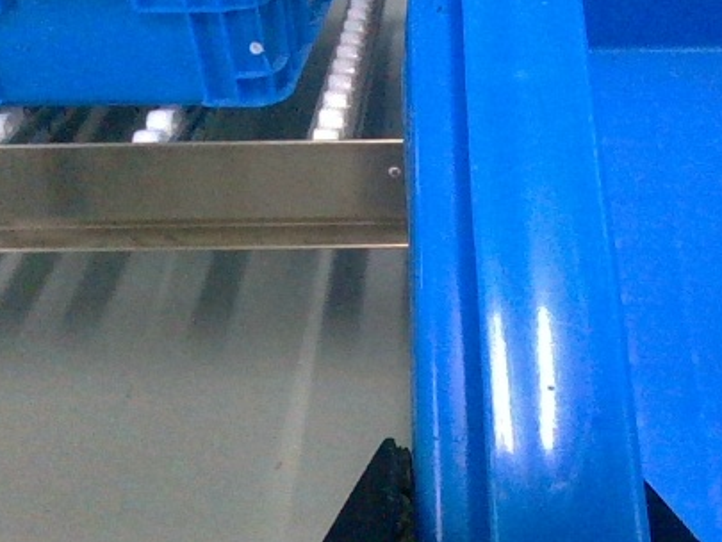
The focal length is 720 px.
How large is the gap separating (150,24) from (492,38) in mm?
576

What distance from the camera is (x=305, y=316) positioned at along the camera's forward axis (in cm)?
88.8

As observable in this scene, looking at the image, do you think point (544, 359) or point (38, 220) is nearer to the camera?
point (544, 359)

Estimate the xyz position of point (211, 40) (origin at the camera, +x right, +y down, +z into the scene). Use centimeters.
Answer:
(-11.9, -18.7, 60.5)

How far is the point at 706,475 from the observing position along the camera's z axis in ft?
0.698

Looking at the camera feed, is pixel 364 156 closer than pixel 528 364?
No

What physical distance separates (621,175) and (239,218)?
39.7cm

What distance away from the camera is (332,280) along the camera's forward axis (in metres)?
0.905

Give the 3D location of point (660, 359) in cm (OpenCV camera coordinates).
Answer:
(9.9, 2.9, 22.8)

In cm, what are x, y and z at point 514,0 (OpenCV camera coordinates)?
(1.9, -3.3, 8.7)

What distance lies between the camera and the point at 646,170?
0.255m

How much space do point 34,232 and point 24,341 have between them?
1.069ft

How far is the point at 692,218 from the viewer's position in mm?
246

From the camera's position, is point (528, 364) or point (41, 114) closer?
point (528, 364)

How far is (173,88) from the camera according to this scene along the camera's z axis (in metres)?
0.643

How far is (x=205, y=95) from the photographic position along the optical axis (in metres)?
0.636

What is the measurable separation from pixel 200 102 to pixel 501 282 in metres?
0.612

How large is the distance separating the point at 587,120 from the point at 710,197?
196mm

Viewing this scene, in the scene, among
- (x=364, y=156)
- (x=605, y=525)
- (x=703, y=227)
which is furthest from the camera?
(x=364, y=156)

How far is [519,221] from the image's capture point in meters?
0.077

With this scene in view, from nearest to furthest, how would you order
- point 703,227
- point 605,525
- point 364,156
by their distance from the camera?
point 605,525 < point 703,227 < point 364,156

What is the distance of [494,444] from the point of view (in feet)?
0.233

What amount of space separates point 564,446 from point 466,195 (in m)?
0.031
